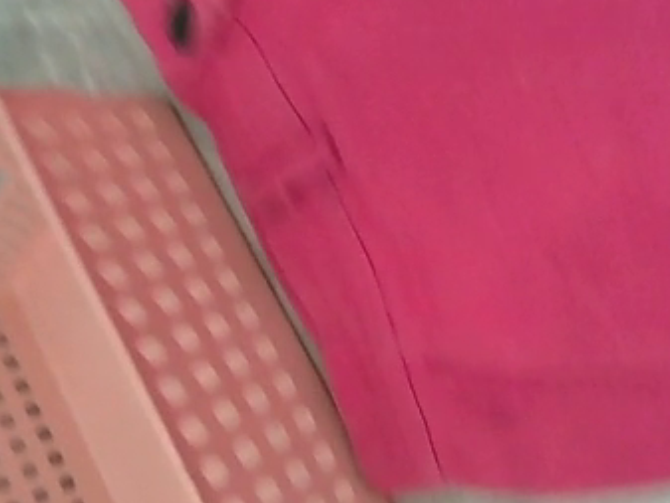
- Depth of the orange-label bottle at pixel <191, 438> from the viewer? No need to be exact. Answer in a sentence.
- The camera can't see the orange-label bottle from here.
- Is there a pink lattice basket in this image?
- yes
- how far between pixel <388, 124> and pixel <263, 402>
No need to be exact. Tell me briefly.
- About 0.11m apart.
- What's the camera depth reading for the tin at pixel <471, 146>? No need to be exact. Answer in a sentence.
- I'd need a view that shows the tin, and this one doesn't.
